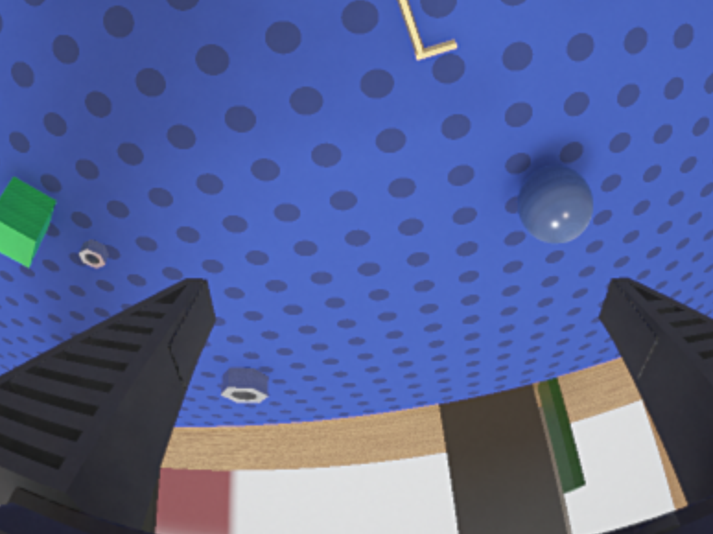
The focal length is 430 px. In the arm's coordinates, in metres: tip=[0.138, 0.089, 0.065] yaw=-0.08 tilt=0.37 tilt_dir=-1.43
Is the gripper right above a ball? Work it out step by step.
Ball: at (555, 203)
Where the gripper would land: (373, 62)
Gap right in the image ≈ 0.083 m
Gap up in the image ≈ -0.054 m
Image right, in the arm's axes = (cos(yaw), sin(yaw)) = (cos(-0.08), sin(-0.08)) = (0.997, -0.080)
Image up, in the arm's axes = (-sin(yaw), cos(yaw)) = (0.080, 0.997)
Move = gap right × image right + gap up × image up = 0.083 × (0.997, -0.080) + (-0.054) × (0.080, 0.997) = (0.078, -0.060) m
Target = tip + move = (0.138, 0.089) + (0.078, -0.060) = (0.216, 0.029) m
Length of the move = √(0.078² + (-0.060)²) = 0.098 m
Lined up (within 0.02 m)? 0.098 ≥ 0.02, so no
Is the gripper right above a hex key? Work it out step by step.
Hex key: at (409, 15)
Where the gripper would land: (373, 62)
Gap right in the image ≈ 0.013 m
Gap up in the image ≈ 0.021 m
Image right, in the arm's axes = (cos(yaw), sin(yaw)) = (cos(-0.08), sin(-0.08)) = (0.997, -0.080)
Image up, in the arm's axes = (-sin(yaw), cos(yaw)) = (0.080, 0.997)
Move = gap right × image right + gap up × image up = 0.013 × (0.997, -0.080) + 0.021 × (0.080, 0.997) = (0.015, 0.020) m
Target = tip + move = (0.138, 0.089) + (0.015, 0.020) = (0.153, 0.109) m
Length of the move = √(0.015² + 0.020²) = 0.025 m
Lined up (within 0.02 m)? 0.025 ≥ 0.02, so no
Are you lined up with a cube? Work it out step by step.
Cube: at (19, 221)
Where the gripper would land: (373, 62)
Gap right in the image ≈ -0.189 m
Gap up in the image ≈ -0.054 m
Image right, in the arm's axes = (cos(yaw), sin(yaw)) = (cos(-0.08), sin(-0.08)) = (0.997, -0.080)
Image up, in the arm's axes = (-sin(yaw), cos(yaw)) = (0.080, 0.997)
Move = gap right × image right + gap up × image up = -0.189 × (0.997, -0.080) + (-0.054) × (0.080, 0.997) = (-0.193, -0.039) m
Target = tip + move = (0.138, 0.089) + (-0.193, -0.039) = (-0.055, 0.050) m
Length of the move = √((-0.193)² + (-0.039)²) = 0.197 m
Lined up (within 0.02 m)? 0.197 ≥ 0.02, so no
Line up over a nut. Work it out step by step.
Nut: at (93, 258)
Where the gripper would land: (373, 62)
Gap right in the image ≈ -0.175 m
Gap up in the image ≈ -0.110 m
Image right, in the arm's axes = (cos(yaw), sin(yaw)) = (cos(-0.08), sin(-0.08)) = (0.997, -0.080)
Image up, in the arm's axes = (-sin(yaw), cos(yaw)) = (0.080, 0.997)
Move = gap right × image right + gap up × image up = -0.175 × (0.997, -0.080) + (-0.110) × (0.080, 0.997) = (-0.183, -0.096) m
Target = tip + move = (0.138, 0.089) + (-0.183, -0.096) = (-0.045, -0.007) m
Length of the move = √((-0.183)² + (-0.096)²) = 0.207 m
Lined up before moving (within 0.02 m)? 0.207 ≥ 0.02, so no
